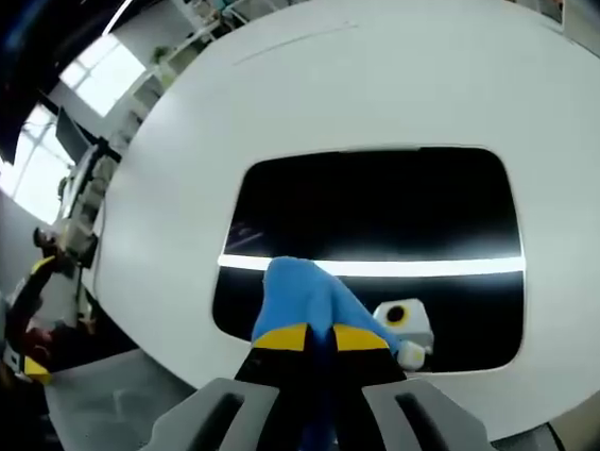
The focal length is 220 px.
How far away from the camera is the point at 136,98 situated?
3.12m

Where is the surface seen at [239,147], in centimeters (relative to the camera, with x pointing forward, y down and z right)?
(25.1, -9.3, -7.3)

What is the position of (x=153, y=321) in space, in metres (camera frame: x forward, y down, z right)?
(0.205, 0.113, -0.174)

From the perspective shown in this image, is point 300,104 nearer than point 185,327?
No

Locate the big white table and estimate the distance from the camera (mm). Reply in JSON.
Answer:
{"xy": [381, 72], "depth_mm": 213}

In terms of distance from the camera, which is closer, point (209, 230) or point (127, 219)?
point (209, 230)

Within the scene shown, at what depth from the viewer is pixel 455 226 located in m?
0.12

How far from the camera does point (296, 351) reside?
0.08 metres

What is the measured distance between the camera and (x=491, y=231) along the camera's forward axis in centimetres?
10.9

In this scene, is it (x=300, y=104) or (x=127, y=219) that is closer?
(x=300, y=104)

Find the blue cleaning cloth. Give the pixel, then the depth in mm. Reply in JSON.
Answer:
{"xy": [298, 296], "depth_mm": 123}

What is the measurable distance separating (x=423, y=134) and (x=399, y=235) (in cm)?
9.7

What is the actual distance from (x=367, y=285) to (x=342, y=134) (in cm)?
13.7

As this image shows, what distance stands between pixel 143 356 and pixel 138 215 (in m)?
0.23

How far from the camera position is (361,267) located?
139 millimetres

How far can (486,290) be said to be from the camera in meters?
0.10

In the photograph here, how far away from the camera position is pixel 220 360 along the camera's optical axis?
155 mm

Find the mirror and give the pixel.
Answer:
[381, 215]

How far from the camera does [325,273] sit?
0.418 ft

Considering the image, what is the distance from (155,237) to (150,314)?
0.338 feet
